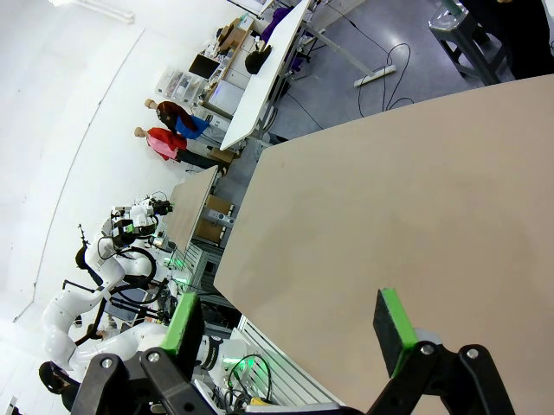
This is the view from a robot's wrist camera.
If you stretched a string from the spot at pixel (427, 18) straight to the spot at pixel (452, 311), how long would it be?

2.47 m

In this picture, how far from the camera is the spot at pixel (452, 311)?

0.38 m

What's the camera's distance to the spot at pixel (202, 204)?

1.96 m

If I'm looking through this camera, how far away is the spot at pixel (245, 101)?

1.99 m

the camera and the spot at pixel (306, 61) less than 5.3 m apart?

yes

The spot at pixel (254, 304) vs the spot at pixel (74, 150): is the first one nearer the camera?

yes

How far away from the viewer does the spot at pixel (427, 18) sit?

1.95 m

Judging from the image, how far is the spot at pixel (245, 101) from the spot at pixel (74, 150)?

3.93 m

